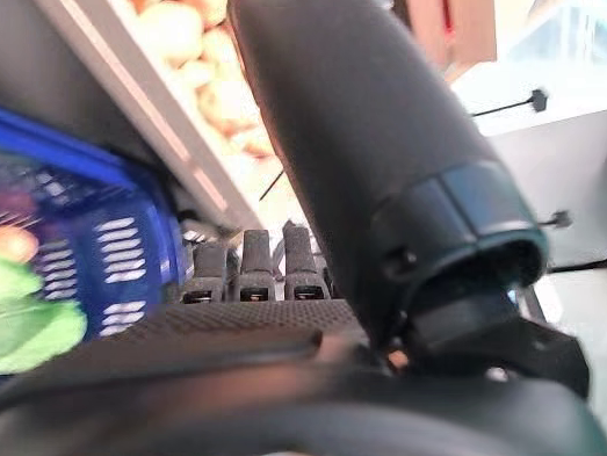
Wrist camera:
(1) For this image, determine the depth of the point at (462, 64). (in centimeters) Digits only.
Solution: 54.6
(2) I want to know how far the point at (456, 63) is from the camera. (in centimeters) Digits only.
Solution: 54.9
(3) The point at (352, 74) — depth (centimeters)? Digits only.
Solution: 6.2
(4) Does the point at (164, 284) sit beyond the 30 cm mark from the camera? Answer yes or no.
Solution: yes
